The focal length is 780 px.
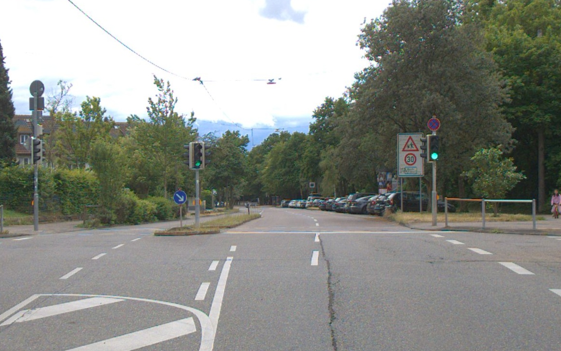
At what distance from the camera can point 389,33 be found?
37497 millimetres

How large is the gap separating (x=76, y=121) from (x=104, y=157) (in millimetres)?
32298

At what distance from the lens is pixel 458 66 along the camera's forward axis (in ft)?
117

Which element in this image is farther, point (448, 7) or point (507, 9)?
point (507, 9)

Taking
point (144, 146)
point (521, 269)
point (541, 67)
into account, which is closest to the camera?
point (521, 269)

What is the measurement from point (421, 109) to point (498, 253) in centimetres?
2088

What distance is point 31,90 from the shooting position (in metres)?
27.9

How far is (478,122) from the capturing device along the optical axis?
36615 millimetres

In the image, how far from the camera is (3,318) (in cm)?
835

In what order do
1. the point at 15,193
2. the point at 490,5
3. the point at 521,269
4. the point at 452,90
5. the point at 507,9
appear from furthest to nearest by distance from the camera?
the point at 490,5
the point at 507,9
the point at 452,90
the point at 15,193
the point at 521,269

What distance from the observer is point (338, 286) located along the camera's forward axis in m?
10.6

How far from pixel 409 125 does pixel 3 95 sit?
49479 mm

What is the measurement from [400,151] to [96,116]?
34904 mm

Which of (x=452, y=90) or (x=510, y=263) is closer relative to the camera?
(x=510, y=263)

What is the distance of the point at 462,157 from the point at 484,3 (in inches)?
1443

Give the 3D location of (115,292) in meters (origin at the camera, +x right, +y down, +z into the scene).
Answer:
(-2.17, 1.47, 10.12)

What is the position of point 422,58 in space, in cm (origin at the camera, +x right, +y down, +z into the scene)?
(641, -504, 3567)

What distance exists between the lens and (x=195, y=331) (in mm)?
7579

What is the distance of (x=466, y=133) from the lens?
4014 centimetres

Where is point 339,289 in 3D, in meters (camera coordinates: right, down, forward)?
(0.78, 1.44, 10.44)

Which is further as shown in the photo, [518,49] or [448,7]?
[518,49]

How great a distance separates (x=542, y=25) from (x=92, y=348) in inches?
2020

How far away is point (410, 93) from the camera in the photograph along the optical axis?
116 feet
